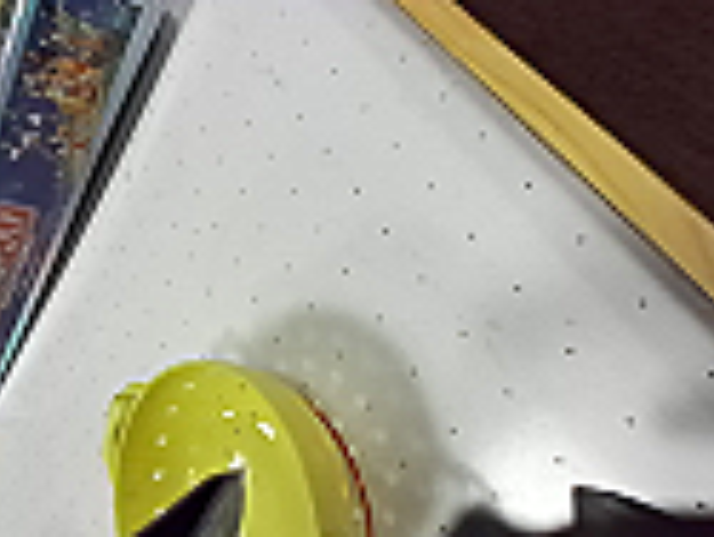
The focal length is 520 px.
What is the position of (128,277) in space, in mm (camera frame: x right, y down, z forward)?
(-147, 6, 325)

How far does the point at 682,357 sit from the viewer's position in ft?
0.493

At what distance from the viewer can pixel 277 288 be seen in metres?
0.246

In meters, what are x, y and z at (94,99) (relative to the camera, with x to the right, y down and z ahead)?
(-0.155, -0.100, 0.296)

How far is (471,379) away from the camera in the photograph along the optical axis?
187 mm

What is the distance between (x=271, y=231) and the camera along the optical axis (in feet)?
0.822

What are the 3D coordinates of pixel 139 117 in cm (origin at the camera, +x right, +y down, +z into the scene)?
(-14.0, -9.8, 32.5)

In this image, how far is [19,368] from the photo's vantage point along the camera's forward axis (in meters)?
0.417

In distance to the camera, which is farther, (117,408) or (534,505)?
(117,408)

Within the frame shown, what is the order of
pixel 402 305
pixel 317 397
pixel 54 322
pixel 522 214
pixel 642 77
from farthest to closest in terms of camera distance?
pixel 642 77, pixel 54 322, pixel 317 397, pixel 402 305, pixel 522 214

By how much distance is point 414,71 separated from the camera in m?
0.207

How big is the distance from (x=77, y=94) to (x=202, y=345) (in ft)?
0.532

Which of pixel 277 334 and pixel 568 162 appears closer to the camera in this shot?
pixel 568 162

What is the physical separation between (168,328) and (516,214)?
209mm

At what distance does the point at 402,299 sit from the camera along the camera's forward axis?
205mm

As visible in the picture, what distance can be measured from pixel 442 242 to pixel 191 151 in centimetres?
17.0

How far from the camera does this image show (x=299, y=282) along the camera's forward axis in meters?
0.237

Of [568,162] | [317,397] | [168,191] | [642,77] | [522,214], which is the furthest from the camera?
[642,77]

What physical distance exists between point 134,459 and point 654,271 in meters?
0.218

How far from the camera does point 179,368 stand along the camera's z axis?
0.678 ft

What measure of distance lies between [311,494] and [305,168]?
0.141 metres

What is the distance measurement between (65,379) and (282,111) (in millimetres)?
267

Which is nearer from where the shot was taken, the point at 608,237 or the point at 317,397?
the point at 608,237
